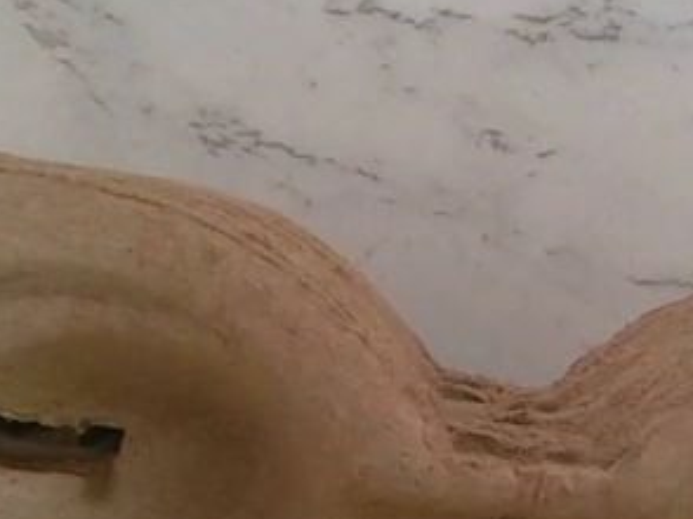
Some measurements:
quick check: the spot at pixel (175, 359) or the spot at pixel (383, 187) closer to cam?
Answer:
the spot at pixel (175, 359)
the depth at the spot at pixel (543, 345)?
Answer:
149 mm
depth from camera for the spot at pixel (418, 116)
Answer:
150 mm
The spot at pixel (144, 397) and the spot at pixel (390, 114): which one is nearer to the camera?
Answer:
the spot at pixel (144, 397)
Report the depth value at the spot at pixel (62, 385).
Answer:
88 mm
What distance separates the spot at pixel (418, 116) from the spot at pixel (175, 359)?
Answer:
81 mm
